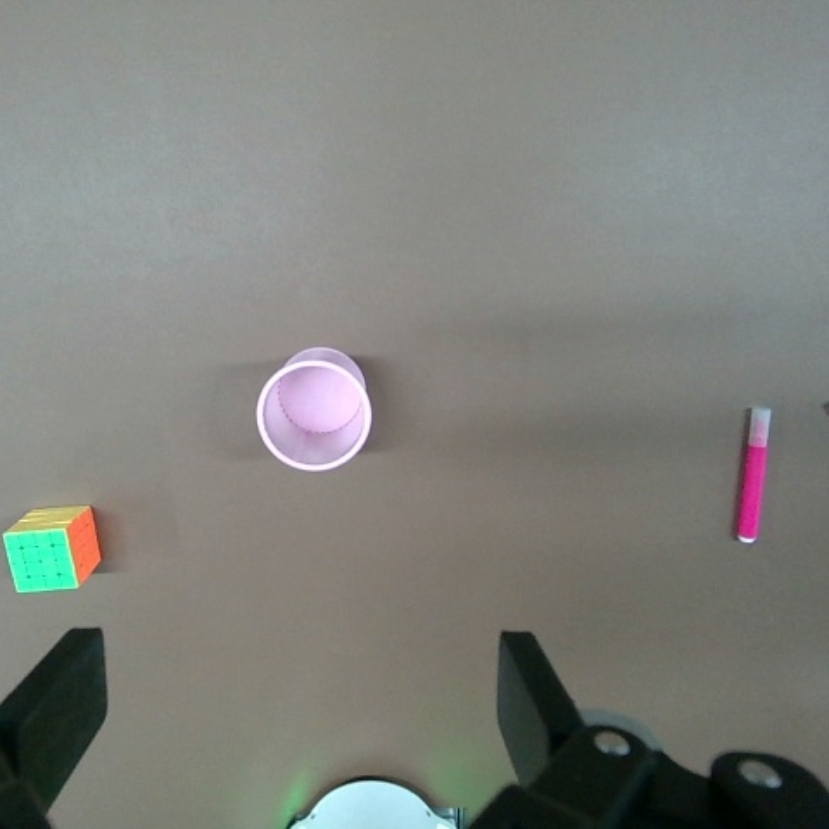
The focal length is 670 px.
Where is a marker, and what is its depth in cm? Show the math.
Location: (759, 415)
Endpoints: (746, 543), (761, 409)
Size in the image = √((761 - 746)² + (543 - 409)²) = 135 px
Physical size ≈ 13.2 cm
Depth = focal length × physical size / size in the image = 670 × 13.2 / 135 = 65.5 cm
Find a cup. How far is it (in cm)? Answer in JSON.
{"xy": [313, 405], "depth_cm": 62.3}
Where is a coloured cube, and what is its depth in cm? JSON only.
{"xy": [52, 548], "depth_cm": 60.4}
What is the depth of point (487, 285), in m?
0.60
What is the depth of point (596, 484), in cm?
64.5
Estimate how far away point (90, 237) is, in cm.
59.5
